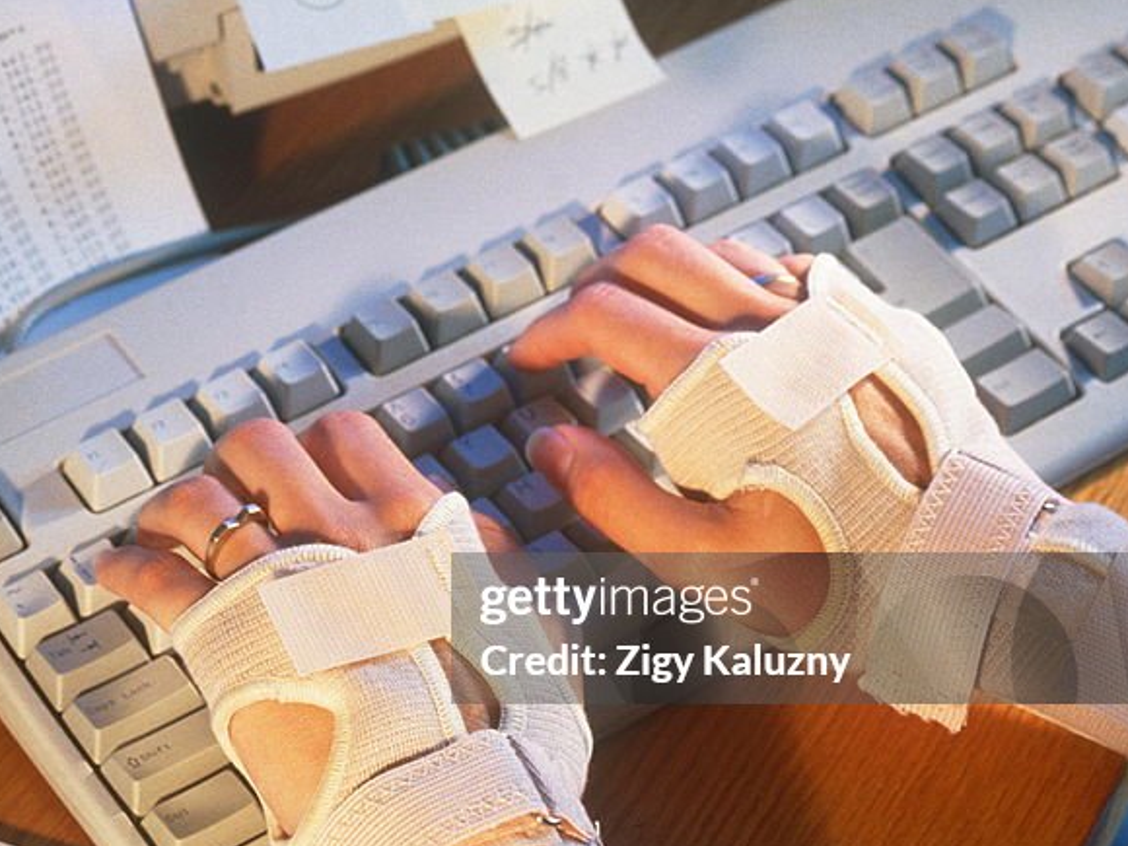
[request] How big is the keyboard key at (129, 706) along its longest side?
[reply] 3.5 centimetres
